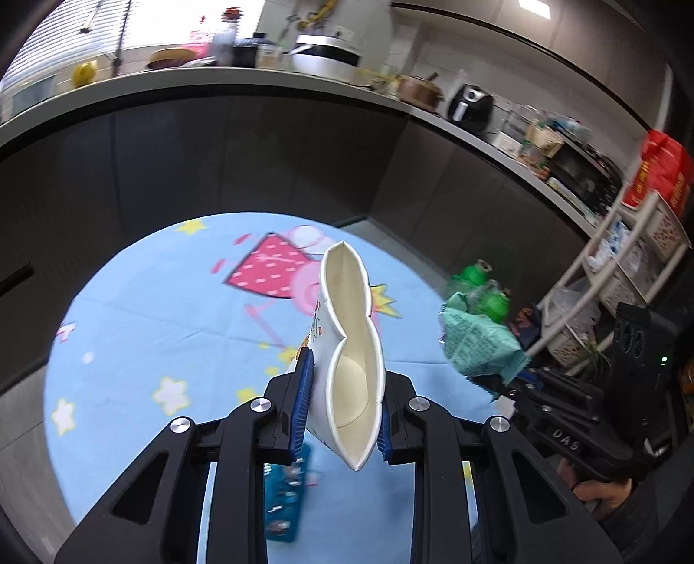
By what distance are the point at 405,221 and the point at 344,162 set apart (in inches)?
22.12

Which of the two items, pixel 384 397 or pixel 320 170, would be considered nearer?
pixel 384 397

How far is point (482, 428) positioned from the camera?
0.067 m

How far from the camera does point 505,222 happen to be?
43.99 inches

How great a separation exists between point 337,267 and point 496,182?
52.13 inches

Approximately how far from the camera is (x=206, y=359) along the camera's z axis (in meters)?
0.238

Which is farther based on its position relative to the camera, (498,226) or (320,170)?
(498,226)

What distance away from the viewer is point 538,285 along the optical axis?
1.104 meters

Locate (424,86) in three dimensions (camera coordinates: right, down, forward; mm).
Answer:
(471, -1159, 1117)

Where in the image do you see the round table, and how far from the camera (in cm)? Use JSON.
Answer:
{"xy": [142, 313], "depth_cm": 24.3}

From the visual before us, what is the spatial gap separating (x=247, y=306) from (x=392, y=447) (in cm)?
26.5

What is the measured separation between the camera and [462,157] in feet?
3.697

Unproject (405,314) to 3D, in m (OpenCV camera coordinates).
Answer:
(0.091, 0.031, 0.365)

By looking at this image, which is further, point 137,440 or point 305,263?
point 305,263

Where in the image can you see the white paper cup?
(349, 347)

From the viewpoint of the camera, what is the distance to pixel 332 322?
0.313 ft

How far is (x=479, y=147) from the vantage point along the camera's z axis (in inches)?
40.73

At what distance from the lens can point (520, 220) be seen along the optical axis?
1057mm

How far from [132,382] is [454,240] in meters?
1.480
